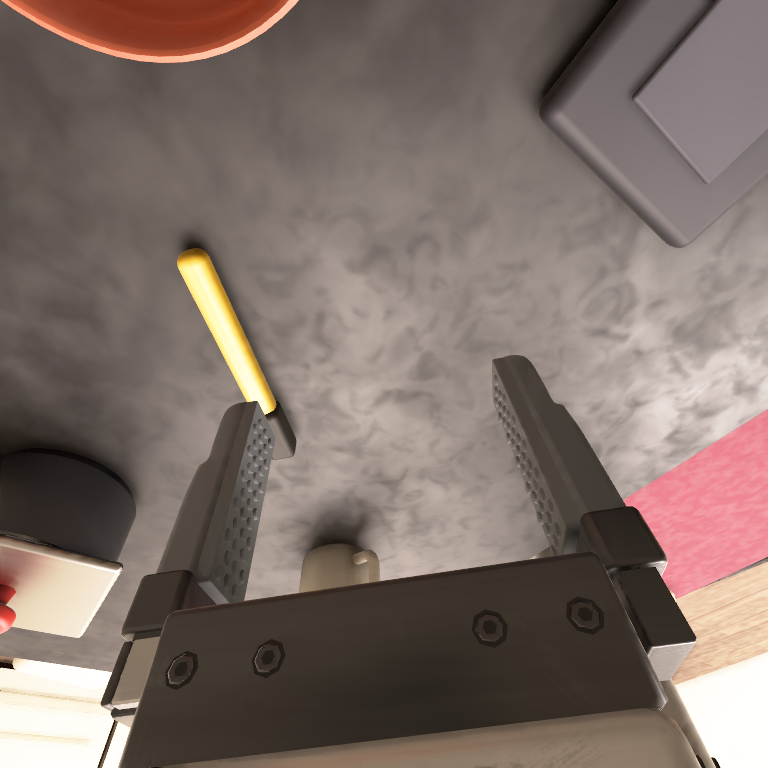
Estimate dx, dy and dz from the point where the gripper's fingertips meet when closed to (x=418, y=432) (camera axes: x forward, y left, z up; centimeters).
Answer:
(24.3, -3.2, -3.7)

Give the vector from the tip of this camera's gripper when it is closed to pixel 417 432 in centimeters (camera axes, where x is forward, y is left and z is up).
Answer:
(24.3, -3.1, -3.7)

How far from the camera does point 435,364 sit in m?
0.33

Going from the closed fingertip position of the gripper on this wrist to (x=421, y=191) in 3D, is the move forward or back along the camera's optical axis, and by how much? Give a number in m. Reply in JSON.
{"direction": "forward", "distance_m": 0.120}

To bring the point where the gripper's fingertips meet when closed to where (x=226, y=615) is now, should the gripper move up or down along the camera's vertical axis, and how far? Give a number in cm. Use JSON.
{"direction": "down", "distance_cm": 3.1}

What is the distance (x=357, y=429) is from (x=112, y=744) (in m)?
3.12

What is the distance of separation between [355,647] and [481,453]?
34.8 centimetres

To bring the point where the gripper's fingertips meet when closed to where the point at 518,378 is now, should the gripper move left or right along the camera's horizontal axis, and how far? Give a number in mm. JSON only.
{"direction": "right", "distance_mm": 37}

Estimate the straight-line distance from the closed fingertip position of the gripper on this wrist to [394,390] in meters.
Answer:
0.21

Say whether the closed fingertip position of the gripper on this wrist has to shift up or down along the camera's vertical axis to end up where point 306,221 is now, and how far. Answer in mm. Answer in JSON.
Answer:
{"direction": "up", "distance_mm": 102}

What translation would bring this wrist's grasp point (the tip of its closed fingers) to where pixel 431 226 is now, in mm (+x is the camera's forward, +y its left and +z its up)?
(133, -31, 101)

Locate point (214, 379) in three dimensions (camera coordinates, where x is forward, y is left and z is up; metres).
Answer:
(0.326, 0.129, 0.003)

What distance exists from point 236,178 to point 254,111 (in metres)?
0.04

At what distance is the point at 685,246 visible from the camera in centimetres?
26.1

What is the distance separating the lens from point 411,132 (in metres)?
0.23

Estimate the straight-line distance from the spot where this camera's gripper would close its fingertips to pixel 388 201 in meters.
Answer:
0.17

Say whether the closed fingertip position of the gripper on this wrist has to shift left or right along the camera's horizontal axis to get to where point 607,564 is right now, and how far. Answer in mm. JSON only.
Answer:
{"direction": "right", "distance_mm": 39}

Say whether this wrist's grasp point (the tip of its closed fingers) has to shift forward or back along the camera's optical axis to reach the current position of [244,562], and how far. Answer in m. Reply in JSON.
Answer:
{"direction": "back", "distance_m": 0.030}

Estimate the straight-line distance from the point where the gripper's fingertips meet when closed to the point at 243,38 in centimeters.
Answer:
14.6

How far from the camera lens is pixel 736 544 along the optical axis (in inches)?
77.09
